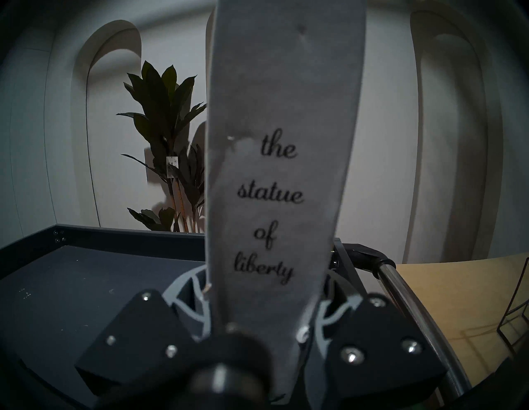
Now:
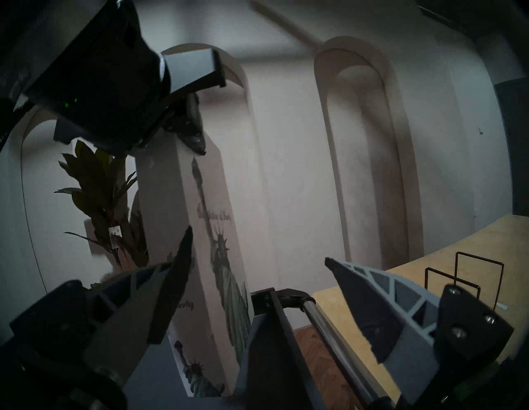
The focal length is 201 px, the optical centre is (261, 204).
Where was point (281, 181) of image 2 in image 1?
[355, 139]
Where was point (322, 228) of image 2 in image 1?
[388, 203]
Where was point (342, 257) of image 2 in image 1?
[402, 241]
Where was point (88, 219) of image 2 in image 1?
[149, 147]
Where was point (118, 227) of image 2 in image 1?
[176, 158]
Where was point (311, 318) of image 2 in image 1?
[391, 286]
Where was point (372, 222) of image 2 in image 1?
[443, 211]
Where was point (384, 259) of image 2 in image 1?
[444, 254]
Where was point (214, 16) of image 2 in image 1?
out of view
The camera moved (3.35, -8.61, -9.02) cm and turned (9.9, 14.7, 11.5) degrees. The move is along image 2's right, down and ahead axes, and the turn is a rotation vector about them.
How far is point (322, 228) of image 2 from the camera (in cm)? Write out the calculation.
In image 1: (388, 203)
Lens distortion: too large to triangulate
Depth: about 145.4 cm
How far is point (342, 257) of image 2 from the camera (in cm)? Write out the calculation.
In image 1: (402, 241)
Lens distortion: too large to triangulate
Depth: about 148.1 cm
